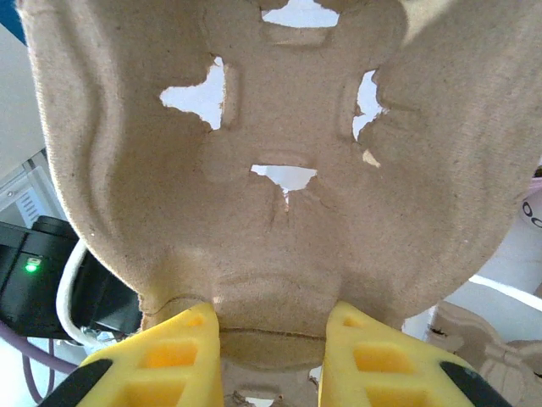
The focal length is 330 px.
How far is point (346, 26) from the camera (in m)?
0.090
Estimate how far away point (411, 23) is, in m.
0.078
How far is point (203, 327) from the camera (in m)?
0.077
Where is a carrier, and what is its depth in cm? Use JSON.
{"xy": [127, 170], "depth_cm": 7.7}
